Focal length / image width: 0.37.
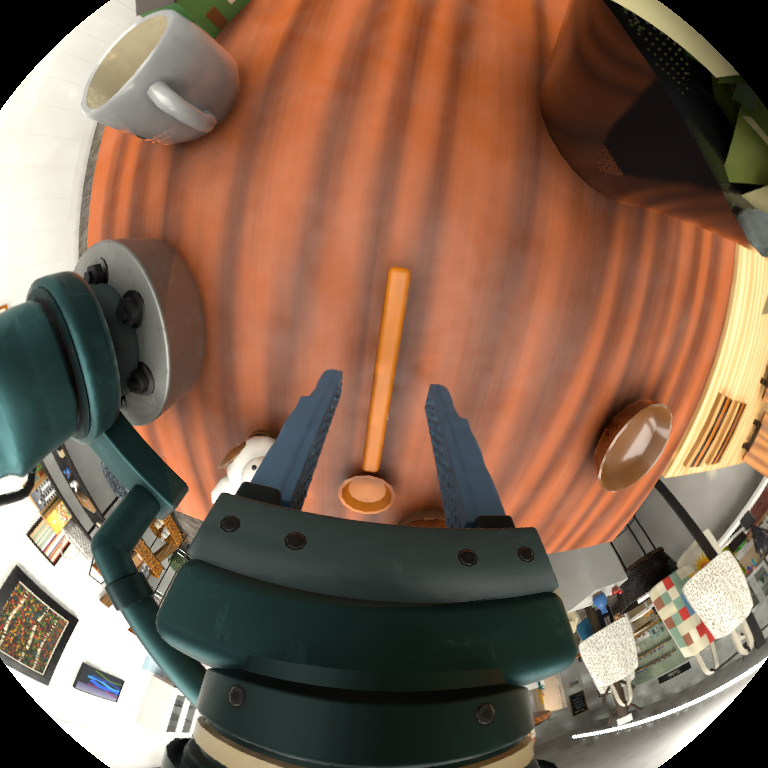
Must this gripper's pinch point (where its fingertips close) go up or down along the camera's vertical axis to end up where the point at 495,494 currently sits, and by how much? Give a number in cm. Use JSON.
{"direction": "down", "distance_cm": 3.4}

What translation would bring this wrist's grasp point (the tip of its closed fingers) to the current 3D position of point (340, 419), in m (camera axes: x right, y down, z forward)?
(-0.033, 0.023, 0.040)

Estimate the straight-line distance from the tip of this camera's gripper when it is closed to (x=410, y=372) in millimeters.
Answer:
31

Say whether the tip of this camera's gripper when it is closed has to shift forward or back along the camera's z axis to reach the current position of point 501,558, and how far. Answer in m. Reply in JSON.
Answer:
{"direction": "back", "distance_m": 0.116}

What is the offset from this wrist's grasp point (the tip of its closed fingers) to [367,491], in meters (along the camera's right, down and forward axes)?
(-0.015, 0.089, 0.064)

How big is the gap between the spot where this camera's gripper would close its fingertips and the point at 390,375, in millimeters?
16

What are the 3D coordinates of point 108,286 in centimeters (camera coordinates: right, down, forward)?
(-18.5, -6.5, 11.8)

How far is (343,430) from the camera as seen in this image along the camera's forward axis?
0.695 feet

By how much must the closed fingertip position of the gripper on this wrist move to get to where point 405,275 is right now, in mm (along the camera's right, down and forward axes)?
(12, -66, -13)

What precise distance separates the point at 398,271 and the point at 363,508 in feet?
0.628

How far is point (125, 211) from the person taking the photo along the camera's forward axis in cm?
13.7

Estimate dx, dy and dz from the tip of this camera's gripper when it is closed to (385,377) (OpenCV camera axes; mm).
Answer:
(0, -8, 13)

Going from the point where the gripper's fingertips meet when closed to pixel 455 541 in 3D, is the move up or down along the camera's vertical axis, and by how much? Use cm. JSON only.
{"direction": "down", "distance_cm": 3.2}

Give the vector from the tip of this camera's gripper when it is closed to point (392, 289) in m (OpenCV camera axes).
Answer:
(0.004, -0.058, -0.010)

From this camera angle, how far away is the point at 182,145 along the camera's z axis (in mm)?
120

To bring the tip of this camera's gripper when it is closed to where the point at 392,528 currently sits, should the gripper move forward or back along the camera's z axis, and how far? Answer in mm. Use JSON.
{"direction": "back", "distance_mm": 110}

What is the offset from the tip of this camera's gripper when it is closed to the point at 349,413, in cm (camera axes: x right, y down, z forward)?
(-2.6, 1.8, 3.7)

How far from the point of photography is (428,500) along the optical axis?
24.1 cm
